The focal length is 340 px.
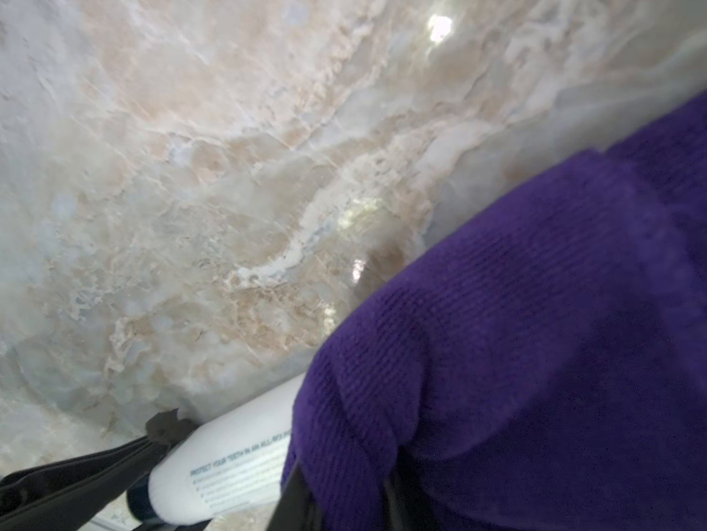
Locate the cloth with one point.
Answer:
(604, 347)

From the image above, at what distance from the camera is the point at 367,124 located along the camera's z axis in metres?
0.09

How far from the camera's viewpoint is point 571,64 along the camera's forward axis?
0.223 feet

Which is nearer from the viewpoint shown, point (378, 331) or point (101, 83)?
point (378, 331)

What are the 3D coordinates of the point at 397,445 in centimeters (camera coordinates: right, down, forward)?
(1.1, 3.9, 8.1)

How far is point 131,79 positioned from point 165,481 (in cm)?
13.3

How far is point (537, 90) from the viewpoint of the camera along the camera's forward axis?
0.07 metres

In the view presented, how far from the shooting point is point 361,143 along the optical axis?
88 mm

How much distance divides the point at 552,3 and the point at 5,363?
0.924 feet

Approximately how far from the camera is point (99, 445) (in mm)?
199

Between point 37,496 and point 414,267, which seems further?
point 37,496

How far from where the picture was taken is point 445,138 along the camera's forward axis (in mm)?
81

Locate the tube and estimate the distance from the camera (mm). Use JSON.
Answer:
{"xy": [231, 463], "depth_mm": 123}

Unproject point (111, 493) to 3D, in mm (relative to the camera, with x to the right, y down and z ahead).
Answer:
(-89, 78, 130)

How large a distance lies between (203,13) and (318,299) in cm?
8.0

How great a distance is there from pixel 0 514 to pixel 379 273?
15.0cm

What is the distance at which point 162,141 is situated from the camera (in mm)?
106

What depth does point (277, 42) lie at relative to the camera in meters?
0.08
